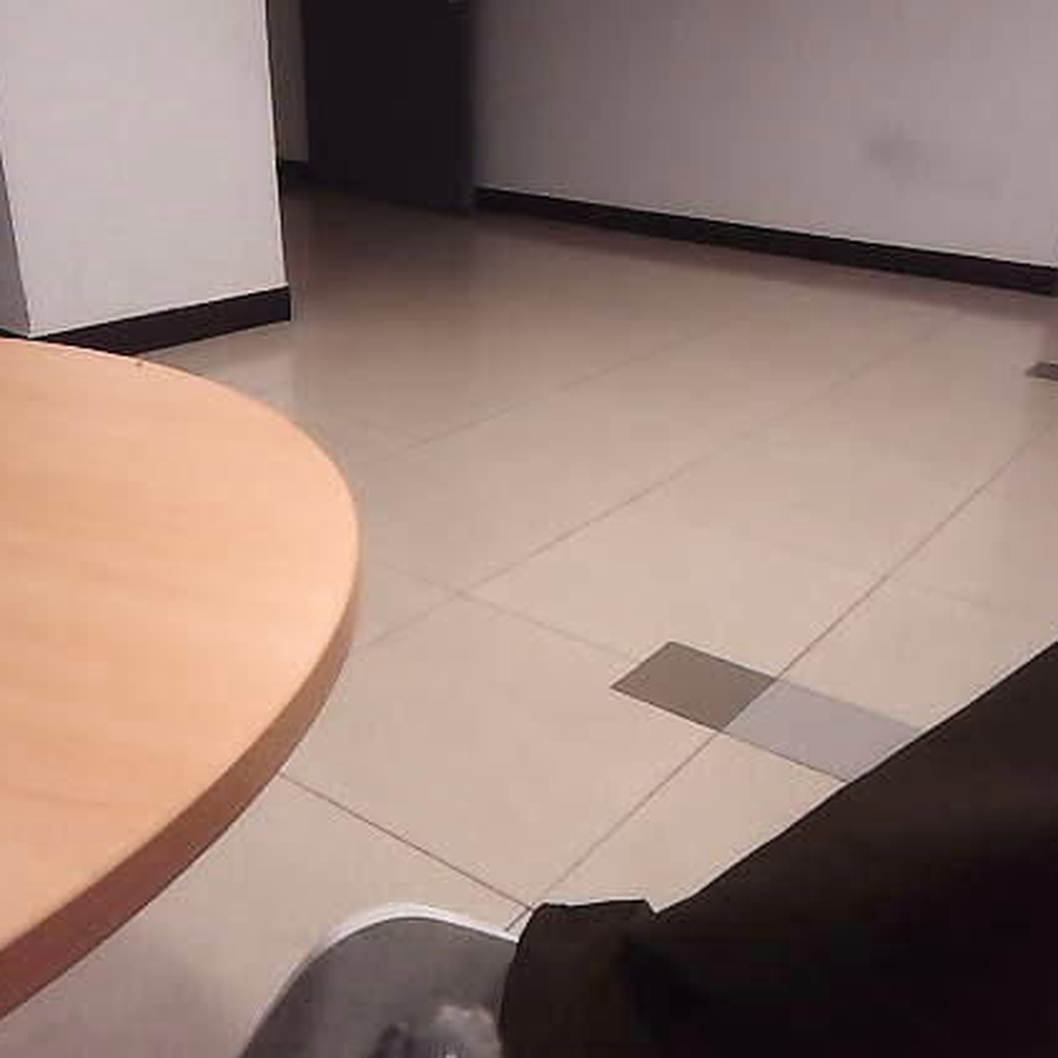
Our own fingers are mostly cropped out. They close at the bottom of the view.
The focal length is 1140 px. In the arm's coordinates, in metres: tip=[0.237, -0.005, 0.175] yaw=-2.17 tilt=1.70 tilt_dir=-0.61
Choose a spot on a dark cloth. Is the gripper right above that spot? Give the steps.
Dark cloth: at (1014, 976)
Spot straight below the gripper: below the image
Offset right in the image ≈ 0.172 m
Offset up in the image ≈ 0.251 m
Image right, in the arm's axes = (cos(yaw), sin(yaw)) = (cos(-2.17), sin(-2.17)) = (-0.564, -0.826)
Image up, in the arm's axes = (-sin(yaw), cos(yaw)) = (0.826, -0.564)
Move = offset right × image right + offset up × image up = 0.172 × (-0.564, -0.826) + 0.251 × (0.826, -0.564) = (0.110, -0.284) m
New position = tip + move = (0.237, -0.005) + (0.110, -0.284) = (0.347, -0.289) m
Length of the move = √(0.110² + (-0.284)²) = 0.305 m
Lined up (within 0.02 m)? 0.305 ≥ 0.02, so no
